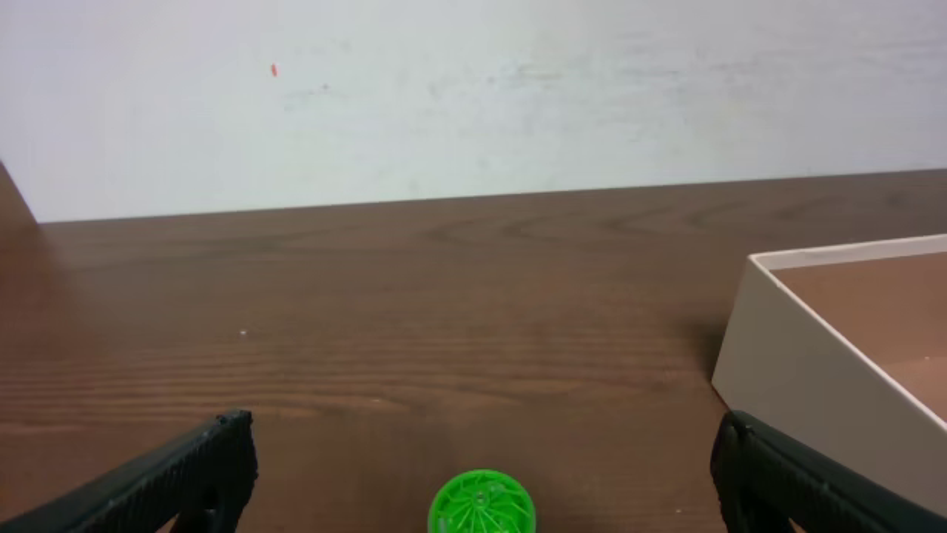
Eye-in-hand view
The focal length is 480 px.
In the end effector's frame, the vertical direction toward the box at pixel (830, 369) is down.
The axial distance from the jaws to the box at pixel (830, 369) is 103 mm.
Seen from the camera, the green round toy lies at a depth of 228 mm.
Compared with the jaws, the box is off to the right.
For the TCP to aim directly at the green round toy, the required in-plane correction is 2 mm to the right and 130 mm down.
